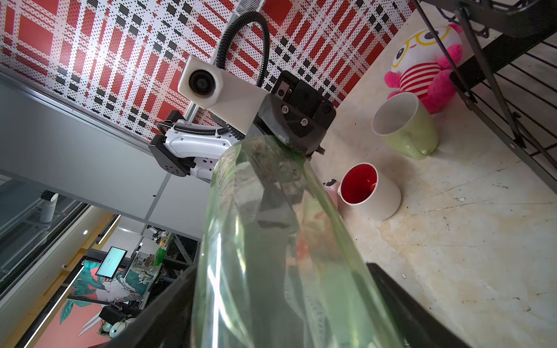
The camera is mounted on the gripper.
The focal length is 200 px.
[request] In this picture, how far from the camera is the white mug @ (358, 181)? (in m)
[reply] approximately 0.409m
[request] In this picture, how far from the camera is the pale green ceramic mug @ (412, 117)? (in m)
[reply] approximately 0.310m
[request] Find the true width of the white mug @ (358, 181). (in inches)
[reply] approximately 2.8in
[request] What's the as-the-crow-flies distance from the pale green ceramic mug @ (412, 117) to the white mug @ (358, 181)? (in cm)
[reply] approximately 14.8cm
